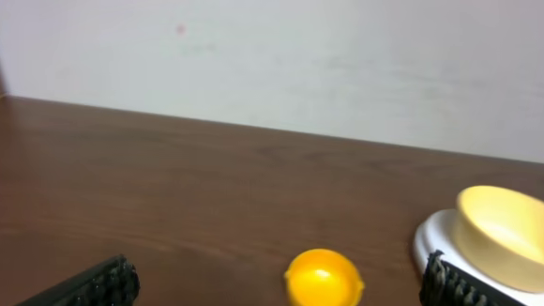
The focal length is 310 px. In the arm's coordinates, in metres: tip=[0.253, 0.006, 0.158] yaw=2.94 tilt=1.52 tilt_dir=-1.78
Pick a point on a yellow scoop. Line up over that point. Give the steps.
Yellow scoop: pixel (324, 281)
Where the gripper would land: below the picture
Error right in the picture: about 0.060 m
Error up in the picture: about 0.142 m
Picture right, in the arm's axes = (cos(yaw), sin(yaw)) = (cos(2.94), sin(2.94)) = (-0.980, 0.200)
Picture up, in the arm's axes = (-sin(yaw), cos(yaw)) = (-0.200, -0.980)
Move = error right * picture right + error up * picture up = 0.060 * (-0.980, 0.200) + 0.142 * (-0.200, -0.980) = (-0.087, -0.127) m
Target = tip + move = (0.253, 0.006) + (-0.087, -0.127) = (0.166, -0.121) m
Length of the move = sqrt((-0.087)^2 + (-0.127)^2) = 0.154 m
Lined up to begin with (within 0.02 m)? 0.154 >= 0.02, so no
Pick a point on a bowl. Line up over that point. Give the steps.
Bowl: pixel (516, 236)
Where the gripper would land: below the picture
Error right in the picture: about 0.263 m
Error up in the picture: about 0.180 m
Picture right, in the arm's axes = (cos(yaw), sin(yaw)) = (cos(2.94), sin(2.94)) = (-0.980, 0.200)
Picture up, in the arm's axes = (-sin(yaw), cos(yaw)) = (-0.200, -0.980)
Move = error right * picture right + error up * picture up = 0.263 * (-0.980, 0.200) + 0.180 * (-0.200, -0.980) = (-0.294, -0.124) m
Target = tip + move = (0.253, 0.006) + (-0.294, -0.124) = (-0.041, -0.118) m
Length of the move = sqrt((-0.294)^2 + (-0.124)^2) = 0.319 m
Lined up to begin with (within 0.02 m)? 0.319 >= 0.02, so no
